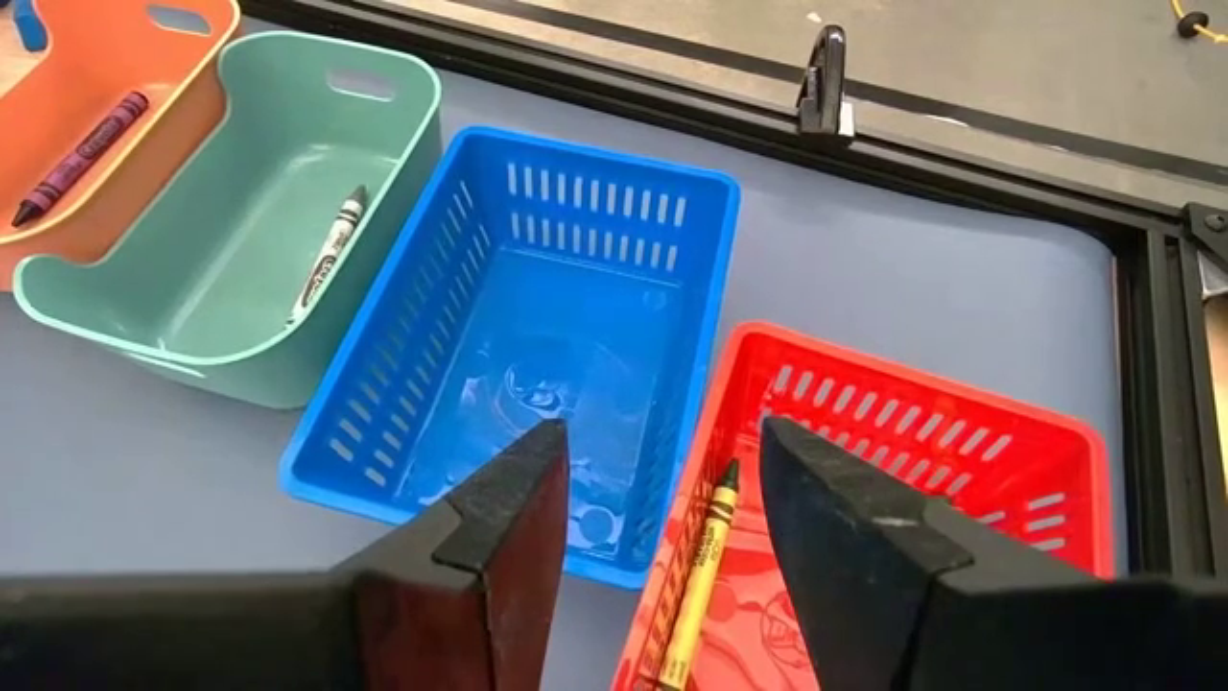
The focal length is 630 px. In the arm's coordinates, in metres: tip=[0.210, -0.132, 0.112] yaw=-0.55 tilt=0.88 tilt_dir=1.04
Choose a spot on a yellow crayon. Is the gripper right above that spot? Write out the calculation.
Yellow crayon: pixel (705, 569)
Where the gripper would land: (658, 537)
Error right in the image ≈ 0.017 m
Error up in the image ≈ 0.000 m
Image right, in the arm's axes = (cos(yaw), sin(yaw)) = (cos(-0.55), sin(-0.55)) = (0.853, -0.523)
Image up, in the arm's axes = (-sin(yaw), cos(yaw)) = (0.523, 0.853)
Move = error right · image right + error up · image up = 0.017 · (0.853, -0.523) + 0.000 · (0.523, 0.853) = (0.015, -0.009) m
Target = tip + move = (0.210, -0.132) + (0.015, -0.009) = (0.225, -0.141) m
Length of the move = √(0.015² + (-0.009)²) = 0.017 m
Lined up (within 0.02 m)? 0.017 < 0.02, so yes
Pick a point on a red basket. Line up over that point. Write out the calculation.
Red basket: pixel (989, 427)
Where the gripper would land: (658, 537)
Error right in the image ≈ 0.105 m
Error up in the image ≈ 0.036 m
Image right, in the arm's axes = (cos(yaw), sin(yaw)) = (cos(-0.55), sin(-0.55)) = (0.853, -0.523)
Image up, in the arm's axes = (-sin(yaw), cos(yaw)) = (0.523, 0.853)
Move = error right · image right + error up · image up = 0.105 · (0.853, -0.523) + 0.036 · (0.523, 0.853) = (0.108, -0.024) m
Target = tip + move = (0.210, -0.132) + (0.108, -0.024) = (0.318, -0.156) m
Length of the move = √(0.108² + (-0.024)²) = 0.111 m
Lined up before moving (within 0.02 m)? 0.111 ≥ 0.02, so no
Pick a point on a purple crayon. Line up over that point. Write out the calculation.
Purple crayon: pixel (79, 158)
Where the gripper would land: (658, 537)
Error right in the image ≈ -0.265 m
Error up in the image ≈ 0.182 m
Image right, in the arm's axes = (cos(yaw), sin(yaw)) = (cos(-0.55), sin(-0.55)) = (0.853, -0.523)
Image up, in the arm's axes = (-sin(yaw), cos(yaw)) = (0.523, 0.853)
Move = error right · image right + error up · image up = -0.265 · (0.853, -0.523) + 0.182 · (0.523, 0.853) = (-0.131, 0.294) m
Target = tip + move = (0.210, -0.132) + (-0.131, 0.294) = (0.079, 0.162) m
Length of the move = √((-0.131)² + 0.294²) = 0.322 m
Lined up before moving (within 0.02 m)? 0.322 ≥ 0.02, so no
